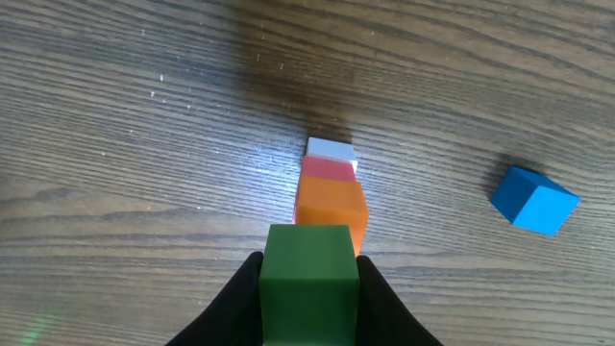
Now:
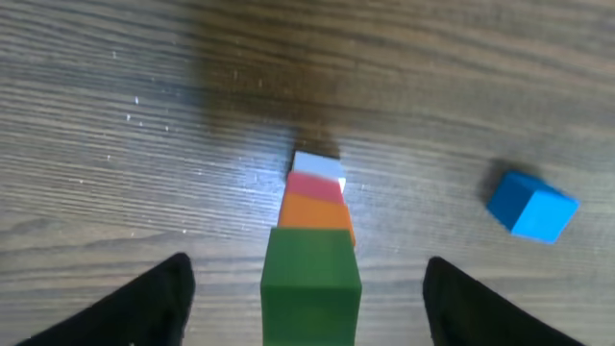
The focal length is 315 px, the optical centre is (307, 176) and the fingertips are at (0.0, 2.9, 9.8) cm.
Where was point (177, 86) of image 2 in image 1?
[201, 65]
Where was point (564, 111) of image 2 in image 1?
[571, 111]
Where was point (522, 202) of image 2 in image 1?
[525, 196]
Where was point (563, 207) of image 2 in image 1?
[564, 202]
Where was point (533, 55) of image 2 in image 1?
[546, 54]
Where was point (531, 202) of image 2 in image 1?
[534, 196]
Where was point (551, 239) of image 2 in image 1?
[550, 233]
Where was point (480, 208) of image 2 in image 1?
[484, 199]
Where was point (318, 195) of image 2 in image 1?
[331, 178]
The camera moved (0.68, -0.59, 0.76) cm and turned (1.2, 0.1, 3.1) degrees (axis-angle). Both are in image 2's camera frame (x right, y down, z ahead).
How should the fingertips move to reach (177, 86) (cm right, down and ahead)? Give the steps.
Match in image 1: (201, 65)
Lens distortion: small
Corrected for the turn = (201, 65) rotated by (-1.2, -0.1, -3.1) degrees = (195, 78)
Parallax in x = 195 − 177 = 18 px
Pixels from centre = 195 − 307 = -112 px
Depth = (focal length × move right − pixels from centre × move ahead) / parallax = (315 × 0.68 − (-112) × 0.76) / 18 = (214.2 − (-85.12)) / 18 = 299.32 / 18 = 16.6 cm
Right of the camera = (x − centre x) × depth / focal length = (177 − 307) × 16.6 / 315 = -6.9 cm
Down from the camera = (y − centre y) × depth / focal length = (86 − 176) × 16.6 / 315 = -4.7 cm
Offset = (right, down, depth) − fingertips = (-6.9, -4.7, 16.6) − (0.0, 2.9, 9.8) = (-6.9, -7.6, 6.8) cm
Would closing now pinch that exact spot? no
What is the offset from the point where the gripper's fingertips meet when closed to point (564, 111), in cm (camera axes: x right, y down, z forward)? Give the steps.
Match in image 1: (571, 111)
Lens distortion: small
Corrected for the turn = (571, 111) rotated by (-1.2, -0.1, -3.1) degrees = (565, 104)
Parallax in y = 104 − 111 = -7 px, too small to triangulate
Depth by eye ≈ 16.6 cm
Right of the camera ≈ 13.7 cm
Down from the camera ≈ -3.5 cm
Offset = (right, down, depth) − fingertips = (13.7, -3.5, 16.6) − (0.0, 2.9, 9.8) = (13.7, -6.4, 6.8) cm
Would closing now pinch that exact spot? no
